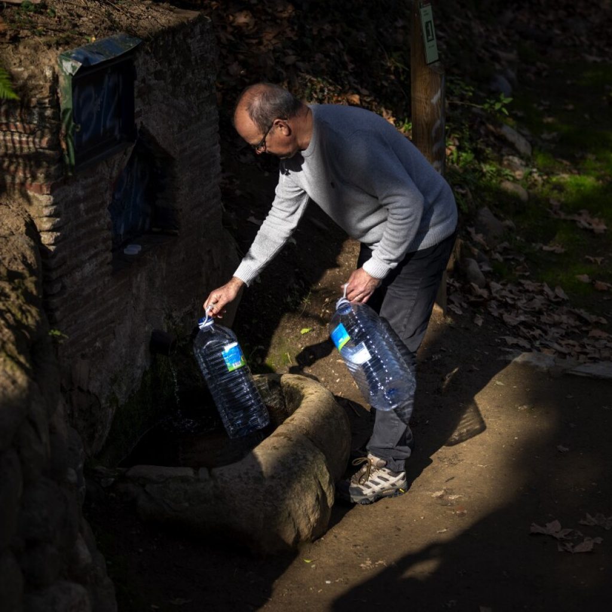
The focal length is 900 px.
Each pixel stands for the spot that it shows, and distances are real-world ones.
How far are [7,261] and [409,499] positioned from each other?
2.67m

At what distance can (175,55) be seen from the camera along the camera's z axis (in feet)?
19.4

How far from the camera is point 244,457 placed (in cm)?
491

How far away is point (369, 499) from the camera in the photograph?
521cm

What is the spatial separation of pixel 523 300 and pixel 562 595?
14.3 feet

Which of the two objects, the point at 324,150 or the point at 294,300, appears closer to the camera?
the point at 324,150

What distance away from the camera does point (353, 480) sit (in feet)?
17.3

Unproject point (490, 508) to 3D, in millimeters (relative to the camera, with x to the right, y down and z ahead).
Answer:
(1062, 1161, 5156)

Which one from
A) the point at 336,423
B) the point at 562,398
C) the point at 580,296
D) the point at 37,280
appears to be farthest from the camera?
the point at 580,296

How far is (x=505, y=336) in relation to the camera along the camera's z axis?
756 cm

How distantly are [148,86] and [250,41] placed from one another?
4585mm

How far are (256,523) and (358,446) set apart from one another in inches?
58.8

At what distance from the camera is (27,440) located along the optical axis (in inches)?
123

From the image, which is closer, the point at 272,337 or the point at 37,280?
the point at 37,280

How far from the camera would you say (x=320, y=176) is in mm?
4730

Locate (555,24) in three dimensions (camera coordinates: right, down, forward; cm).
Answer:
(444, -501, 1600)

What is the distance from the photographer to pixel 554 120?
1265 cm

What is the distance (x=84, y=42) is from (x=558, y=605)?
3790 millimetres

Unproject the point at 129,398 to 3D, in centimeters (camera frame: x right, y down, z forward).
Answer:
(-112, 59, 572)

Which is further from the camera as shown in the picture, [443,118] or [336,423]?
[443,118]

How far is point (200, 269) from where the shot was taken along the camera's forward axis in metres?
6.56

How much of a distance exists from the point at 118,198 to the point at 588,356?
407 centimetres

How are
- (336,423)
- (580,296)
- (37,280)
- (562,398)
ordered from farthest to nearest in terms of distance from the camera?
(580,296) > (562,398) > (336,423) > (37,280)
